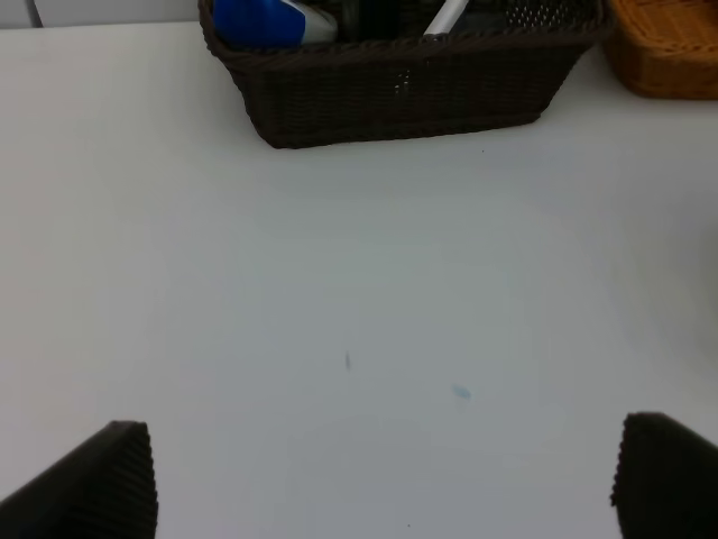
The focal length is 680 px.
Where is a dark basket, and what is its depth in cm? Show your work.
Position in the image: (404, 90)
Edges: (230, 74), (568, 74)
Apparent size = 568 − 230 = 338 px
Physical size ≈ 25.2 cm
Depth = focal length × physical size / apparent size = 680 × 25.2 / 338 = 50.7 cm
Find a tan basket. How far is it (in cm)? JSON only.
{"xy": [669, 49], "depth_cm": 54.6}
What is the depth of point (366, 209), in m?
0.500
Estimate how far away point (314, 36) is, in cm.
50.7
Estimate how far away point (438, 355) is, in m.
0.426
